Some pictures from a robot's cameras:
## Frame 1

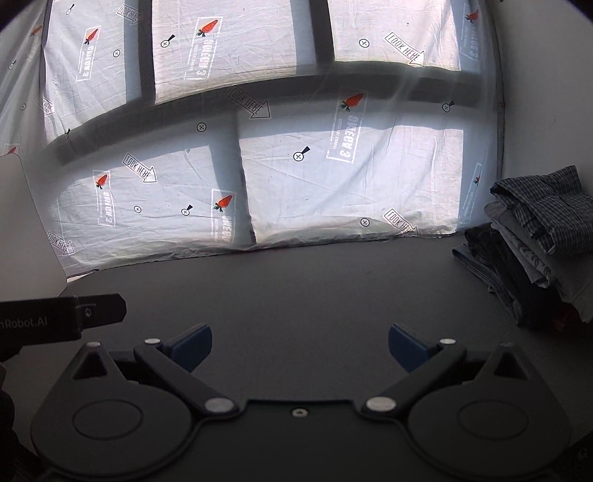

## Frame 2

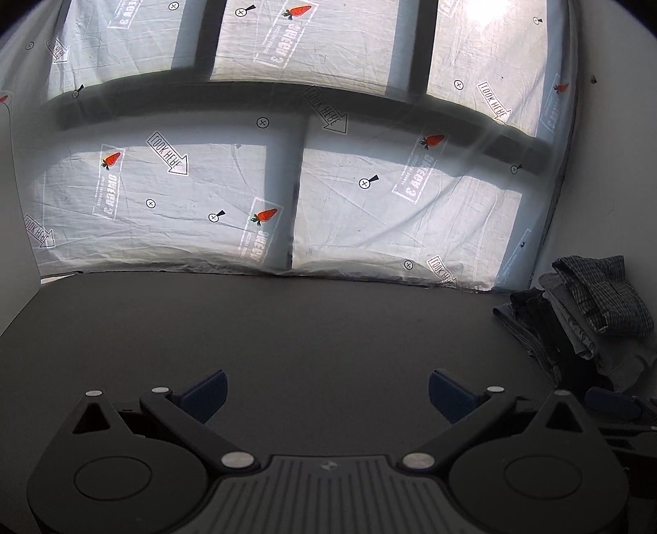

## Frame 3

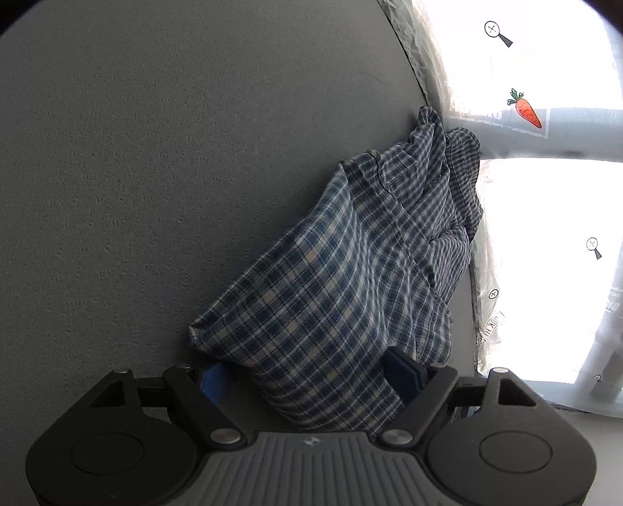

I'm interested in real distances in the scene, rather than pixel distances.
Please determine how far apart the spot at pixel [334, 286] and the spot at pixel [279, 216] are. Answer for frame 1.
302 mm
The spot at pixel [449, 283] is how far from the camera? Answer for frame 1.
627 mm
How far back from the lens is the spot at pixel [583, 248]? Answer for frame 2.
711 mm
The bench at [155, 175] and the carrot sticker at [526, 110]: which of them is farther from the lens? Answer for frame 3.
The carrot sticker
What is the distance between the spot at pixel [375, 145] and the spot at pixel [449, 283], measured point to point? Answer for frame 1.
434 mm
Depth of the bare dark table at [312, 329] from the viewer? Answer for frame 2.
678 mm
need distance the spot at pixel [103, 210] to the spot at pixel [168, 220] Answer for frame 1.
280 mm
